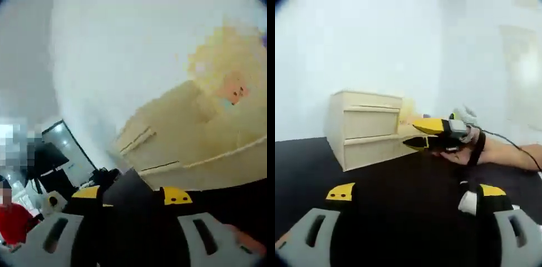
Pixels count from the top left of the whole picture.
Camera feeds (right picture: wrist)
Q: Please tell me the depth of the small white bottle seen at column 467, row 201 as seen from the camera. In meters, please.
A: 0.116 meters.
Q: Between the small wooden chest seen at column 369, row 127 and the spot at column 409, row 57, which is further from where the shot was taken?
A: The spot at column 409, row 57.
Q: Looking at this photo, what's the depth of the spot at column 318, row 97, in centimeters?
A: 32.1 centimeters.
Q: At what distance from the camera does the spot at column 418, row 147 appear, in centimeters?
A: 24.1 centimeters.
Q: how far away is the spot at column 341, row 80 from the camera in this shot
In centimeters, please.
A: 37.0 centimeters.
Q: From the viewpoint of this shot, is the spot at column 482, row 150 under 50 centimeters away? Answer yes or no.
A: Yes.
